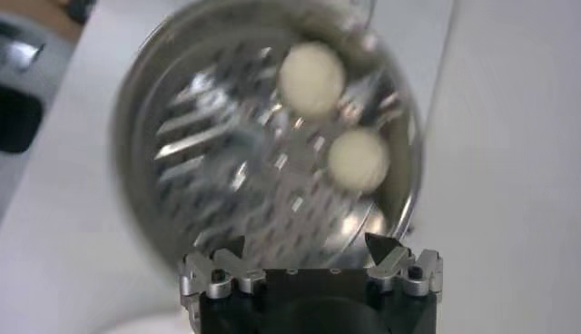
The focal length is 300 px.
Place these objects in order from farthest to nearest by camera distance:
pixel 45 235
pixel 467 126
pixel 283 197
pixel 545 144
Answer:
pixel 545 144 > pixel 467 126 > pixel 45 235 > pixel 283 197

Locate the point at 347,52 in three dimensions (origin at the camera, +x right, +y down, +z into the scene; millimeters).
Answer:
(62, -137, 340)

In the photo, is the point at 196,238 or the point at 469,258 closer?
the point at 196,238

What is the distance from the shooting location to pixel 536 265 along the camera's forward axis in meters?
0.650

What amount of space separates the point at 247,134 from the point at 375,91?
0.516 ft

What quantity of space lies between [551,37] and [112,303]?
985mm

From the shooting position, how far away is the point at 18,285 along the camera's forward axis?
380mm

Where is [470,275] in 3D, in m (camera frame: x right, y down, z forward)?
(0.360, 0.208, 0.599)

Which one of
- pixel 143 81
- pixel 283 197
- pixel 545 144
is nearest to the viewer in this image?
pixel 143 81

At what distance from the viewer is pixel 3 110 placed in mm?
777

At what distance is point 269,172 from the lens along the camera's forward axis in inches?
13.37

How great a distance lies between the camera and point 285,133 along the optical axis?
1.144 ft

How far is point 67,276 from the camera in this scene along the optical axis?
39.6 cm

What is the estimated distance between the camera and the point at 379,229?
349mm

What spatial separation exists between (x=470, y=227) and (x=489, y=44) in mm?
383

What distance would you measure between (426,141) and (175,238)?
0.489m

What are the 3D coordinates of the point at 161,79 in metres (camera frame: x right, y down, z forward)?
(-0.135, -0.095, 0.304)

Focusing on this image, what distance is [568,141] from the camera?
68.1 centimetres

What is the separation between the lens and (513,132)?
25.06 inches

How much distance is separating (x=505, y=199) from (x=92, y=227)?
76.3 cm

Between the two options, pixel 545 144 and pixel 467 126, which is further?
pixel 545 144

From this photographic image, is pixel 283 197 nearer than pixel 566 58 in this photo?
Yes

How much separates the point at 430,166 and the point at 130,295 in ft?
1.824
